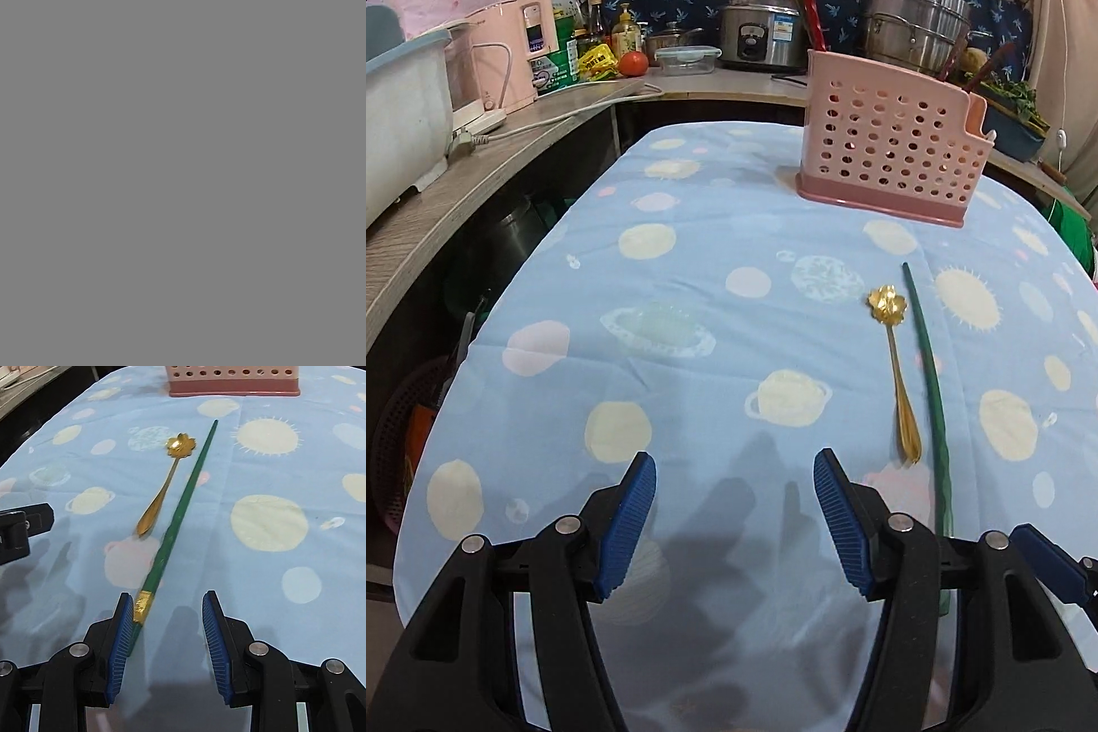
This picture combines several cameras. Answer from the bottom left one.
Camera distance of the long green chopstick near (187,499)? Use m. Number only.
0.192

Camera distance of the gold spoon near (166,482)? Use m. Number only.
0.210

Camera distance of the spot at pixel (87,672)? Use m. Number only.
0.071

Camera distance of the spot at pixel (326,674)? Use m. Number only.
0.066

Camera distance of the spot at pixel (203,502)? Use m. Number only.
0.189

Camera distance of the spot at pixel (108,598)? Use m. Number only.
0.156

